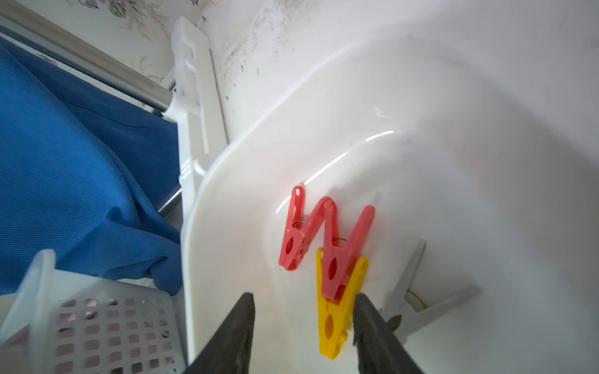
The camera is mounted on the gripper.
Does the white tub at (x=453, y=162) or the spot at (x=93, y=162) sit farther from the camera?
spot at (x=93, y=162)

